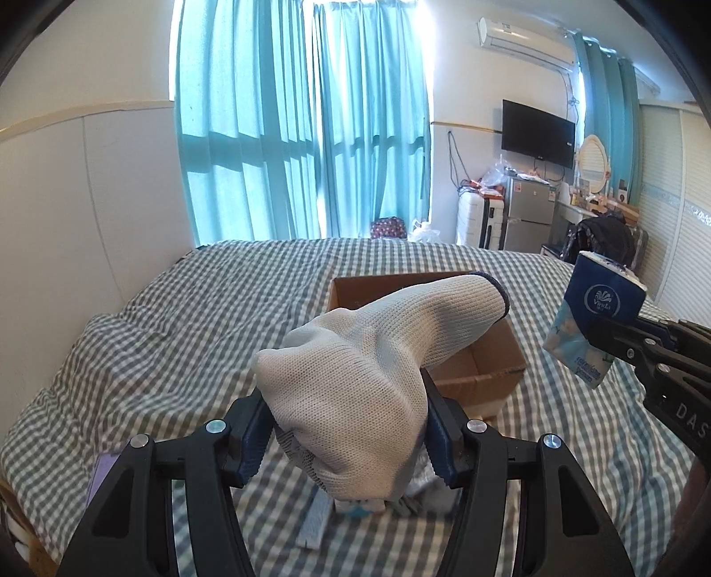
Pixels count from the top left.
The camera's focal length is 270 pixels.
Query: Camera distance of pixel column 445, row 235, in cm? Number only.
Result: 216.1
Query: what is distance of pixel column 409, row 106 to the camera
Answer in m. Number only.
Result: 1.750
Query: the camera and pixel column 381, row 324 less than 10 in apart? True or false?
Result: true
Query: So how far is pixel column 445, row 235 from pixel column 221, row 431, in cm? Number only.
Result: 235.4
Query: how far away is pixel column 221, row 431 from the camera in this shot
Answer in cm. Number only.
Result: 6.8
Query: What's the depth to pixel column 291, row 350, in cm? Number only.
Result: 8.8
